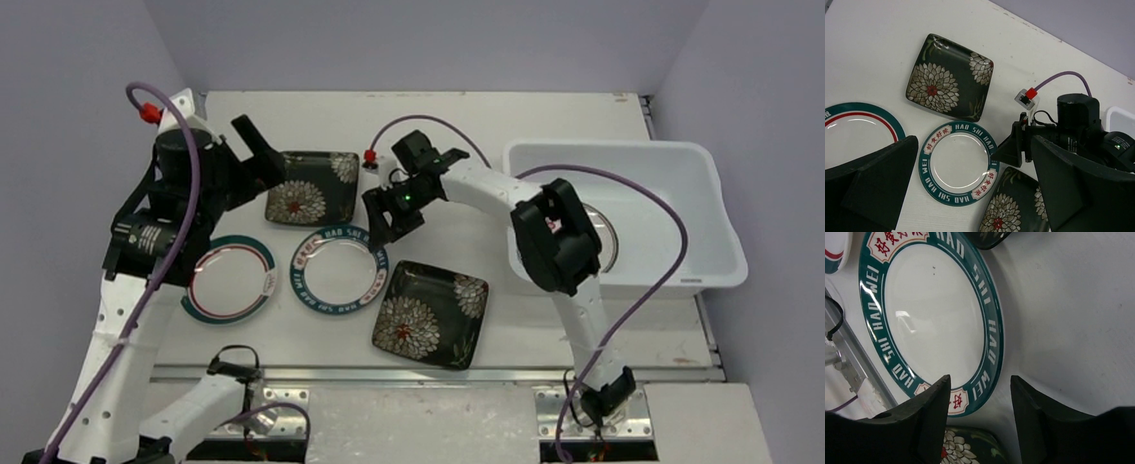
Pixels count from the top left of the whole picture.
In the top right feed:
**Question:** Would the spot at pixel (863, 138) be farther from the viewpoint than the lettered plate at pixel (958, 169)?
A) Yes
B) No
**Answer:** B)

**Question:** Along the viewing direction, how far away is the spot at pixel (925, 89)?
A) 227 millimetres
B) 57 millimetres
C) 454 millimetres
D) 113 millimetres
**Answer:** C)

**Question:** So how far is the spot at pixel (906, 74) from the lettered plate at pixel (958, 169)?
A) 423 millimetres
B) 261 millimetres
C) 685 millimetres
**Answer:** B)

